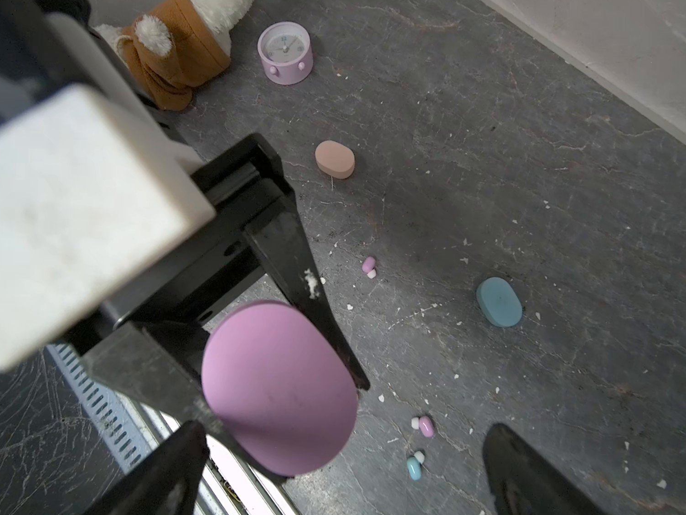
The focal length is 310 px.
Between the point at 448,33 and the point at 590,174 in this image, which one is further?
the point at 448,33

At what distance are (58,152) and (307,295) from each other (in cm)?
8.5

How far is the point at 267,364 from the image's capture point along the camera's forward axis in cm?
10.0

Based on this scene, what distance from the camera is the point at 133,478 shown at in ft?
0.223

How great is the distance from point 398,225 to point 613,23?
1.382ft

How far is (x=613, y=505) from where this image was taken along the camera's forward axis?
338 millimetres

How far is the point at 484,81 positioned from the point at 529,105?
7.8 cm

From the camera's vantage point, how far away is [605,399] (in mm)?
365

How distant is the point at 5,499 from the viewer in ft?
1.197

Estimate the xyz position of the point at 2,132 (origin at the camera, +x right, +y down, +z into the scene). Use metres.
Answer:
(-0.040, -0.014, 0.037)

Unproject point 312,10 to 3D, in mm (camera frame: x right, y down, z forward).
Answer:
(-53, -406, 548)

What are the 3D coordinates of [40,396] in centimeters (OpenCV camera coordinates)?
(-38.7, 16.7, 39.4)

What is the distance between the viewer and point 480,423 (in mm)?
365

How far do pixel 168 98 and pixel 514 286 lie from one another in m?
0.559

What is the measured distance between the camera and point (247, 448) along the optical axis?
0.100m

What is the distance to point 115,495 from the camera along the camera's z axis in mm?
63

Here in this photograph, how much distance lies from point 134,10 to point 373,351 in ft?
2.225

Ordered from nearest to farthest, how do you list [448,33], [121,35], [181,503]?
[181,503] → [121,35] → [448,33]

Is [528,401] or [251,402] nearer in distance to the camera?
[251,402]

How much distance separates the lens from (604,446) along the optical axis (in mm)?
353

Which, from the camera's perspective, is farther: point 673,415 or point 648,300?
point 648,300

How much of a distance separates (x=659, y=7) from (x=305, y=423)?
638mm

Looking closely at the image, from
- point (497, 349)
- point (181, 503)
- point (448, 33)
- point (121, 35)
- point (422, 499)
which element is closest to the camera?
point (181, 503)
